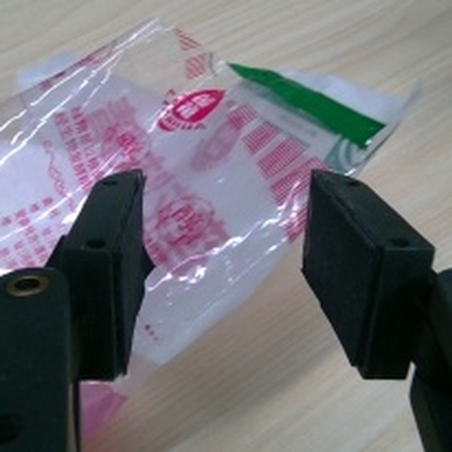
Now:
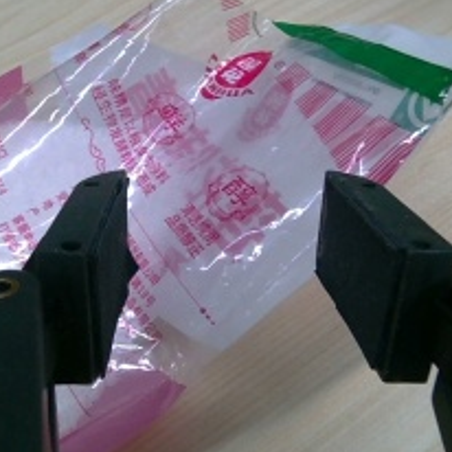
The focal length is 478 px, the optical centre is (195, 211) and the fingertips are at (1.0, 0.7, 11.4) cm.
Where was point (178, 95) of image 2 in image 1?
[137, 124]
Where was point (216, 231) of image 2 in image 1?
[163, 254]
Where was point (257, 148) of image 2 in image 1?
[207, 178]
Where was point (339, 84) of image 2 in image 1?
[282, 125]
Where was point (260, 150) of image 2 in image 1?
[208, 180]
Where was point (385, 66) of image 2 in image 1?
[322, 113]
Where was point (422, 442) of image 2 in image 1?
out of view
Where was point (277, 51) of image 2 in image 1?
[229, 91]
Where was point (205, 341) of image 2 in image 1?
[147, 356]
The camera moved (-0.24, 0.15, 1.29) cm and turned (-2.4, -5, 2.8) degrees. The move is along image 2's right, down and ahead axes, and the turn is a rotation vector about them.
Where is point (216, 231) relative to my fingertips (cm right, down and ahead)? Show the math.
Same point in image 1: (163, 254)
Lens distortion: small, but there's too little parallax to triangulate reliably
Depth by eye ≈ 14.8 cm
Right of the camera = (x − centre x) × depth / focal length = (216 − 195) × 14.8 / 478 = 0.7 cm
Down from the camera = (y − centre y) × depth / focal length = (231 − 211) × 14.8 / 478 = 0.6 cm
Offset = (right, down, depth) − fingertips = (0.7, 0.6, 14.8) − (1.0, 0.7, 11.4) = (-0.3, -0.1, 3.4) cm
Would closing now pinch that exact spot? no
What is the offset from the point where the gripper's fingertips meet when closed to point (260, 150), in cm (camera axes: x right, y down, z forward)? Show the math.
Same point in image 1: (208, 180)
Lens distortion: small
With the camera's turn undone = (208, 180) rotated by (2.4, 5, -2.8) degrees = (248, 158)
Shift in x = 248 − 260 = -12 px
Pixels from centre = 248 − 195 = 53 px
Depth = (focal length × move right − pixels from centre × move ahead) / shift = (478 × (-0.24) − 53 × 1.29) / (-12) = (-114.72 − 68.37) / (-12) = -183.09 / (-12) = 15.3 cm
Right of the camera = (x − centre x) × depth / focal length = (260 − 195) × 15.3 / 478 = 2.1 cm
Down from the camera = (y − centre y) × depth / focal length = (150 − 211) × 15.3 / 478 = -2.0 cm
Offset = (right, down, depth) − fingertips = (2.1, -2.0, 15.3) − (1.0, 0.7, 11.4) = (1.1, -2.7, 3.9) cm
Would closing now pinch that exact spot? no
